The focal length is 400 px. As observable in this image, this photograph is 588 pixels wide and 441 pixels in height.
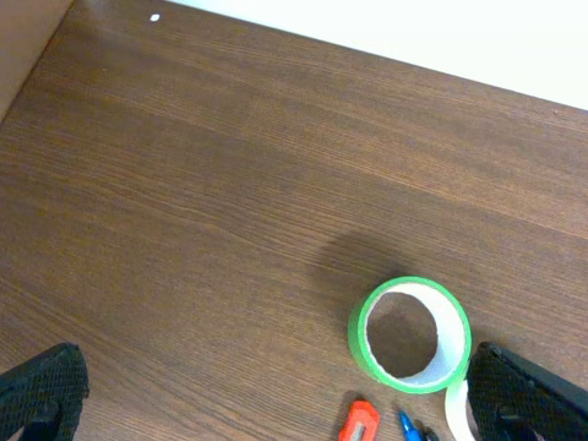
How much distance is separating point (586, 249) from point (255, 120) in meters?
0.36

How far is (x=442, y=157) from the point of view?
1.385ft

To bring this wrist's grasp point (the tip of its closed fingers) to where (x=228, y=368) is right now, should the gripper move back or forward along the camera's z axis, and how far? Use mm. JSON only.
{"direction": "forward", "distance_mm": 256}

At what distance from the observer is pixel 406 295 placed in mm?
376

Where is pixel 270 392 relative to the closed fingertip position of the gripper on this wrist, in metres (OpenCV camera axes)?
(-0.017, 0.117, 0.251)

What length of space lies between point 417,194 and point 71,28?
440 millimetres

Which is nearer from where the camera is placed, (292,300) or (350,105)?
(292,300)

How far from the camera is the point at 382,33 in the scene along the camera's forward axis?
0.43 meters

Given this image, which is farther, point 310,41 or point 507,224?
point 310,41

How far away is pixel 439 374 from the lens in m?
0.32

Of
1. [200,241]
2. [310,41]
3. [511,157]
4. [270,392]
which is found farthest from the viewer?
[310,41]

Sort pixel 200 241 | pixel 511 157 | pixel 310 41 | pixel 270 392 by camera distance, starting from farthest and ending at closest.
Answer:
pixel 310 41 > pixel 511 157 > pixel 200 241 > pixel 270 392

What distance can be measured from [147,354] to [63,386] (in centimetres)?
29.2

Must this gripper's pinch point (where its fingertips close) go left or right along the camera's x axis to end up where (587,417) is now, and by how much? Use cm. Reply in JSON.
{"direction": "right", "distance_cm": 4.9}

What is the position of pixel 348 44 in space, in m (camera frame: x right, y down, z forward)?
(0.062, -0.203, 0.459)

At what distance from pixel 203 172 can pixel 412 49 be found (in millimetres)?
263

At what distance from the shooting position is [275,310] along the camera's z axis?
0.37 m

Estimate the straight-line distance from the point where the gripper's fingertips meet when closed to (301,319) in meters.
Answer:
0.28

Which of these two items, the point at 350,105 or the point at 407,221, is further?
the point at 350,105

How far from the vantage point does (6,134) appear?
16.32 inches

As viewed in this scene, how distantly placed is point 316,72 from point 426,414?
361 mm

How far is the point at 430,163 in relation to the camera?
1.375 feet

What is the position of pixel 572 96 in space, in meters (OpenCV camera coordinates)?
(0.299, -0.134, 0.433)

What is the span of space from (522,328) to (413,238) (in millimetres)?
127

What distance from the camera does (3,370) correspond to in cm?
34.4

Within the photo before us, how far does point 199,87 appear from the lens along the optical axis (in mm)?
439

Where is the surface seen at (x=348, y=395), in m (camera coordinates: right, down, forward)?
(0.047, 0.153, 0.348)
